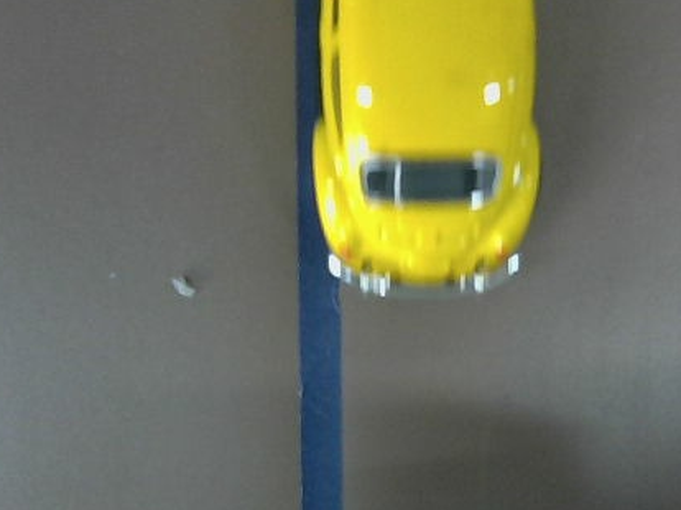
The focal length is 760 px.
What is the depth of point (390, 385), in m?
0.182
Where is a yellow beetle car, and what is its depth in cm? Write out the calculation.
Pixel: (425, 139)
Edge pixels: (318, 123), (533, 123)
Apparent span = 533 − 318 = 215 px
Real span ≈ 4.0 cm
Distance from the camera = focal length × real span ÷ apparent span = 760 × 4.0 ÷ 215 = 14.1 cm
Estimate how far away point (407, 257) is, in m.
0.143
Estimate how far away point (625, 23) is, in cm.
17.3
